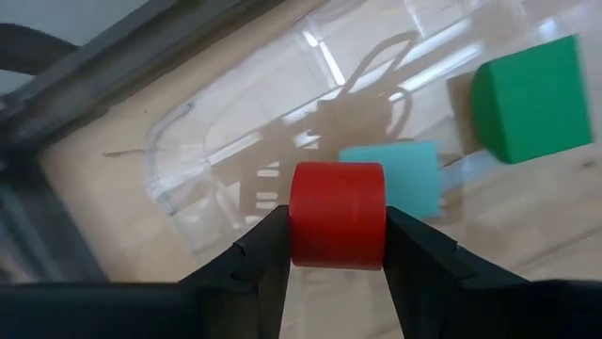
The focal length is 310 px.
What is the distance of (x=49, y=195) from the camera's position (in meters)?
0.15

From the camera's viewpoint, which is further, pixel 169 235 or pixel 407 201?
pixel 169 235

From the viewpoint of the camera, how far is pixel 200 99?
14.3 centimetres

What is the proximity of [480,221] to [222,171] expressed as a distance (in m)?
0.12

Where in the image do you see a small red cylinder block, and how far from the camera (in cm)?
[338,216], 9.3 cm

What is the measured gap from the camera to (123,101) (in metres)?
0.15

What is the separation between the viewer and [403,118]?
13.5cm

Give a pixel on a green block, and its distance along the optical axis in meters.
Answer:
(531,97), 0.107 meters

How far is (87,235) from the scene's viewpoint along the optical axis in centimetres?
16.1

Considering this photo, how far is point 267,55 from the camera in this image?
13.7 centimetres

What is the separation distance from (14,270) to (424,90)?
0.686 feet

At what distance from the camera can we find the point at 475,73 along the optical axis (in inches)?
4.69

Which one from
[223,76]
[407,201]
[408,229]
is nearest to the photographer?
[408,229]

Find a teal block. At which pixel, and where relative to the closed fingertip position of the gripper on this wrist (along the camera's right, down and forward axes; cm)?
(403, 174), offset (2.8, -1.8, 0.7)

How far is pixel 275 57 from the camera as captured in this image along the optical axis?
0.14 m

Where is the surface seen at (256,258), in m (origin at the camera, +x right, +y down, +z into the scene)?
(-0.011, 0.019, 0.068)

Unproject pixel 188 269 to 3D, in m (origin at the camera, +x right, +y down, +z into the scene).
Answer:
(-0.059, 0.050, 0.157)

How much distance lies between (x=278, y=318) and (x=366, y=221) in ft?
0.12

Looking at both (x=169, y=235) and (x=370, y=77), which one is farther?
(x=169, y=235)
